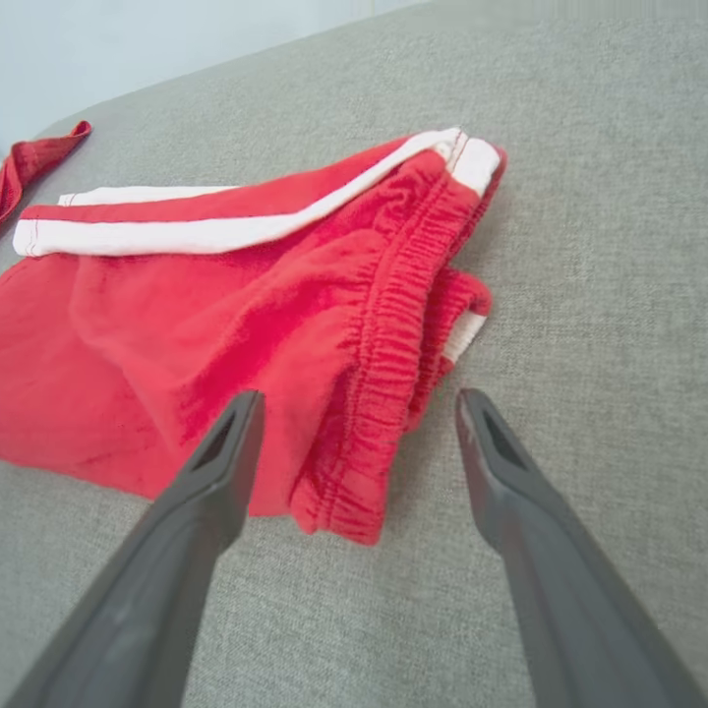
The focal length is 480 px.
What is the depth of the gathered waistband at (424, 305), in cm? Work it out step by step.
Physical span ≈ 12.3 cm
Edges: (342, 535), (484, 142)
Span in the image = √((484 - 342)² + (535 - 142)²) = 418 px
Depth = focal length · physical span / span in the image = 480 · 12.3 / 418 = 14.1 cm
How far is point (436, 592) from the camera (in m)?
0.130
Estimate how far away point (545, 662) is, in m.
0.061
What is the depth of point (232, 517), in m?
0.082
